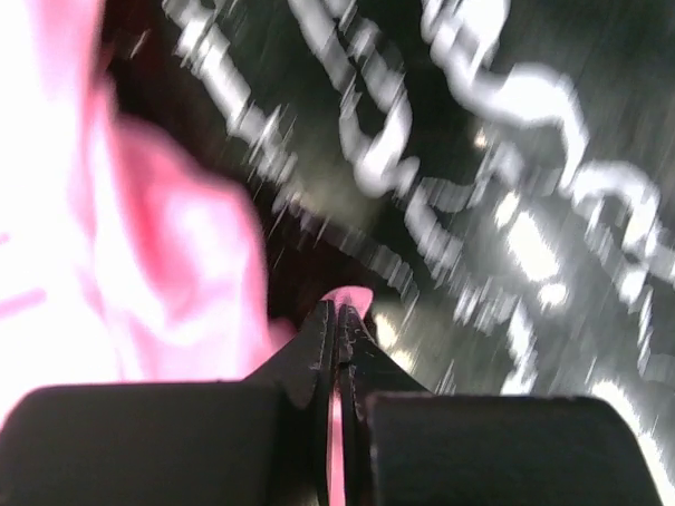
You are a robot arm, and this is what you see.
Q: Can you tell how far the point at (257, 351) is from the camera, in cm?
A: approx. 15.2 cm
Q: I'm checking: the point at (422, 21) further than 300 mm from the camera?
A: no
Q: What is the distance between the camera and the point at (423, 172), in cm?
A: approx. 14.0 cm
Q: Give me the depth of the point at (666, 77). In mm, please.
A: approx. 120 mm
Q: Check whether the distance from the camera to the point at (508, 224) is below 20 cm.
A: yes
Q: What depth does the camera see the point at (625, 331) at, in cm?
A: approx. 14.5 cm
